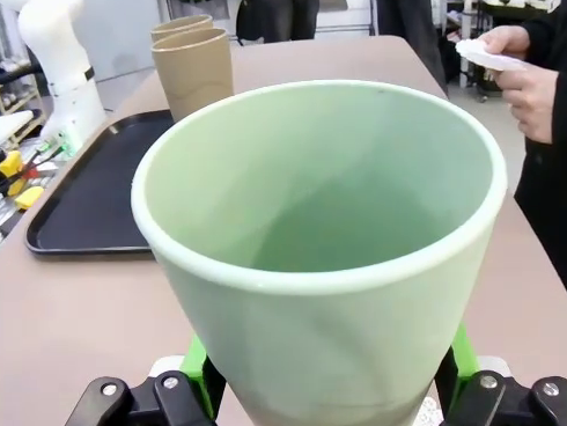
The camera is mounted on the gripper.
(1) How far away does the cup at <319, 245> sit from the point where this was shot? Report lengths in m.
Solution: 0.144 metres
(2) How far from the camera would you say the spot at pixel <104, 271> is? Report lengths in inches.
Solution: 15.1 inches
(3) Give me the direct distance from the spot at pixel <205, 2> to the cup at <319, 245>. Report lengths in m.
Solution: 4.500 metres
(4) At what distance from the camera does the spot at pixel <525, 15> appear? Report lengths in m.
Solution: 2.284 metres
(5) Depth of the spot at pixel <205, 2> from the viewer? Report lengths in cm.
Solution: 397.7 centimetres
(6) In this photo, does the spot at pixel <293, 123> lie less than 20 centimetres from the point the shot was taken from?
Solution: yes
